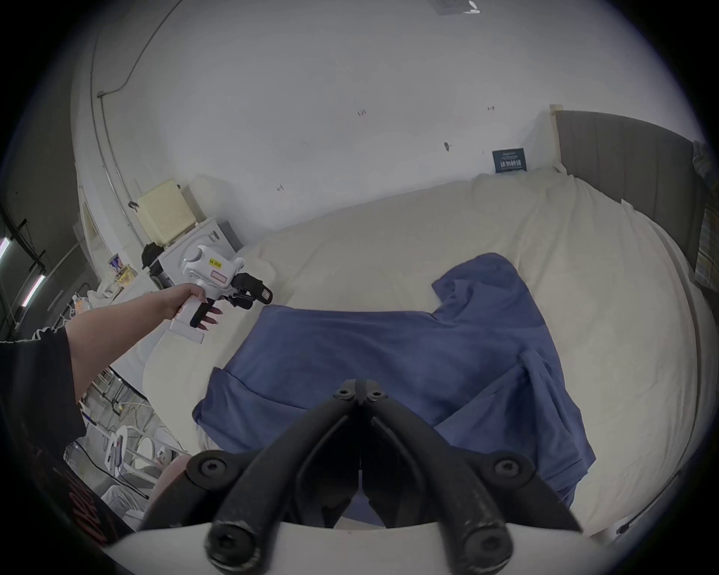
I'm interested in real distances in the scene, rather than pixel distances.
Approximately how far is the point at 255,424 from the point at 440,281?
1.385 ft

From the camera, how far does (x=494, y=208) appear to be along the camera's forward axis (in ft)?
1.729

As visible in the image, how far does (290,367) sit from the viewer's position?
1.188 feet

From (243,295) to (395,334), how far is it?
35.6 centimetres

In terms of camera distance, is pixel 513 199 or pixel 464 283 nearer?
pixel 464 283

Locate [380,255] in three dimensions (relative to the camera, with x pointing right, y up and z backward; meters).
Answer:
(0.054, 0.084, -0.548)

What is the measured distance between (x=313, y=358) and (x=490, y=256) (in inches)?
15.48

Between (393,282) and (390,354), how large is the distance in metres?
0.174

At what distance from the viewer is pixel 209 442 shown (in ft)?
0.916

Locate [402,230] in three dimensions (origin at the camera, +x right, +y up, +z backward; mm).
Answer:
(129, 174, -620)

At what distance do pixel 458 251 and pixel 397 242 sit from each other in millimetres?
184

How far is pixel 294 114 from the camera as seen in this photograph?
0.869 m

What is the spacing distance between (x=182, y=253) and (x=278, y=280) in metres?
0.999

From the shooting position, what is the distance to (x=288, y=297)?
0.556m

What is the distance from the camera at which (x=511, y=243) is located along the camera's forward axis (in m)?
0.376

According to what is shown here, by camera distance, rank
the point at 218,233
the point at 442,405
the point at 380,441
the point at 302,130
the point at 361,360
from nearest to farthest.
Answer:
the point at 380,441 → the point at 442,405 → the point at 361,360 → the point at 302,130 → the point at 218,233

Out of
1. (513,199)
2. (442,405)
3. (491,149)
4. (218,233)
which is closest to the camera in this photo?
(442,405)

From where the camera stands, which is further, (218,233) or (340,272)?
(218,233)

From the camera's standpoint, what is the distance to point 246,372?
0.388 meters

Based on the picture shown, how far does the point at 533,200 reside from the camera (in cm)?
47.4

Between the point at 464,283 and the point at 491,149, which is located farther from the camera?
the point at 491,149

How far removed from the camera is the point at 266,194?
1.244 meters

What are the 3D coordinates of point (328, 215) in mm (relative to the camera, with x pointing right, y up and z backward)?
(-165, 389, -1094)
